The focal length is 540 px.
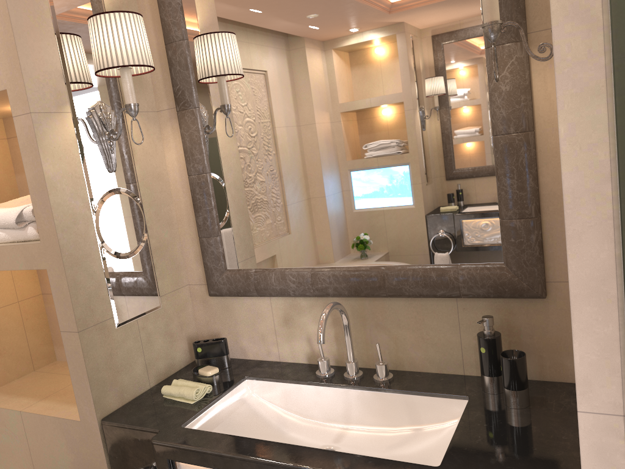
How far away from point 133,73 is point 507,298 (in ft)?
4.30

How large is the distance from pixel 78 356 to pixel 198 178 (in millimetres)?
680

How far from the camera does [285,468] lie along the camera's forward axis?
128cm

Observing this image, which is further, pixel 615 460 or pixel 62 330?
pixel 62 330

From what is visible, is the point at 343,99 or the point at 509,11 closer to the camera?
the point at 509,11

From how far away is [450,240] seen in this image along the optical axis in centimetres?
152

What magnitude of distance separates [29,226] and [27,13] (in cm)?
62

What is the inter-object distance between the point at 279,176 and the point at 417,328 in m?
0.64

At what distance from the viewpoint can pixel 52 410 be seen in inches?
70.6

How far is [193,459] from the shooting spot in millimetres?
1414

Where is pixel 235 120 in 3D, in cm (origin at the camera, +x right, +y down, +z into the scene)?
(-25, -37, 176)

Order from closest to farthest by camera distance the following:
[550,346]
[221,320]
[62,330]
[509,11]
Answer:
[509,11]
[550,346]
[62,330]
[221,320]

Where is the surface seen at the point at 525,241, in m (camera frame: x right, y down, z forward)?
(0.56, 0.02, 1.41)

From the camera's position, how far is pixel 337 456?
1.27 meters

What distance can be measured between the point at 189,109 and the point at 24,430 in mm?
1222

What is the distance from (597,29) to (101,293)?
4.90ft

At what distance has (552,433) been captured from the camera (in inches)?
49.0

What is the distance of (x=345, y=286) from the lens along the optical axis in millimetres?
1678

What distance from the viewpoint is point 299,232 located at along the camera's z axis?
1738 millimetres

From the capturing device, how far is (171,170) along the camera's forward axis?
6.40 ft

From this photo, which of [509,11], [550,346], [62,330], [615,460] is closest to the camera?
[615,460]

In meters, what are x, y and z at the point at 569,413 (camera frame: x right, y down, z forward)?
(0.62, 0.44, 1.31)

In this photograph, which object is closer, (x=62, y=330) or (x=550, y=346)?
(x=550, y=346)
